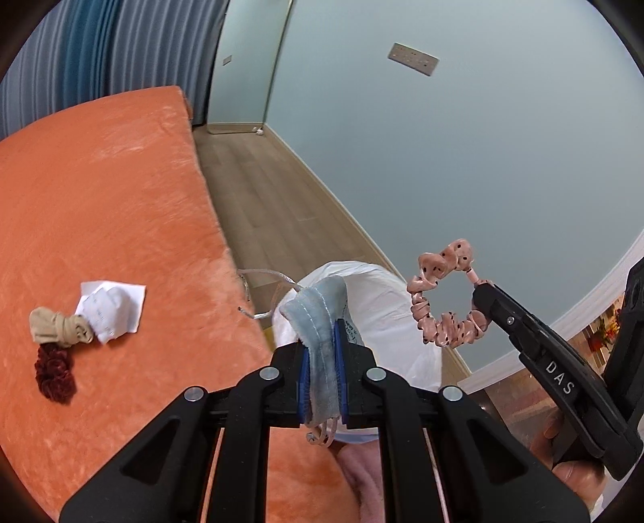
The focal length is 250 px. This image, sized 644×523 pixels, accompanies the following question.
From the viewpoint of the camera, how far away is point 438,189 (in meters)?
0.866

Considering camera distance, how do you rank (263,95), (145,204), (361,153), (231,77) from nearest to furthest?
1. (145,204)
2. (361,153)
3. (231,77)
4. (263,95)

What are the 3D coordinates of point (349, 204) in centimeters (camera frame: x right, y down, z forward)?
(14.0, -30.7, 129.4)

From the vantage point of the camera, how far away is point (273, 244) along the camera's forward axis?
1091 mm

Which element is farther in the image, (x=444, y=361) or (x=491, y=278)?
(x=444, y=361)

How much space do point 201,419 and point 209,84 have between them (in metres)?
2.060

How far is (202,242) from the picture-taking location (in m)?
0.373

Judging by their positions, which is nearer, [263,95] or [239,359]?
[239,359]

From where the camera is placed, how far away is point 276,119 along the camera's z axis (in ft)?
5.503

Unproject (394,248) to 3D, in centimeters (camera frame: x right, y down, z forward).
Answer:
(33.2, -6.2, 112.3)

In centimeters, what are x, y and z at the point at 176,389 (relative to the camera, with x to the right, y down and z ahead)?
(-16.8, 14.6, 22.0)

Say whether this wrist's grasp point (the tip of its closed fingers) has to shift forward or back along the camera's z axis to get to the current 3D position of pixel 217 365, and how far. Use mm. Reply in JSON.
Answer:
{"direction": "forward", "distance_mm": 130}

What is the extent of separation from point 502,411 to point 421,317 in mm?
1331

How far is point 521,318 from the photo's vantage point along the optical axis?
0.372 feet

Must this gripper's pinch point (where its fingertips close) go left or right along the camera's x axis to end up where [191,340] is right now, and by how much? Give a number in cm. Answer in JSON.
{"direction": "left", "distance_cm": 16.3}

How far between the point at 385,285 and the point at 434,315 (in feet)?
2.433

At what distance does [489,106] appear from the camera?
0.585 meters

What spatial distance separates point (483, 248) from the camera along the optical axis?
0.770 metres

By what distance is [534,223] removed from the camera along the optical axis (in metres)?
0.589

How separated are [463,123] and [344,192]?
73.8cm

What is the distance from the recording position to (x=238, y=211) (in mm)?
1155

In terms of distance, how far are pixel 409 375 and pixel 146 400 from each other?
1.250 ft

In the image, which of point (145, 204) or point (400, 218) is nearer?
point (145, 204)

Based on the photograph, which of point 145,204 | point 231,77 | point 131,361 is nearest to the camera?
point 131,361

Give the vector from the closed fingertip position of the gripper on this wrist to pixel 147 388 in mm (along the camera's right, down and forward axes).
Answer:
(-202, 112, 75)

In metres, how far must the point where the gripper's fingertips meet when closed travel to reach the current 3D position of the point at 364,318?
0.355

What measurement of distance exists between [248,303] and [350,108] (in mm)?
1156
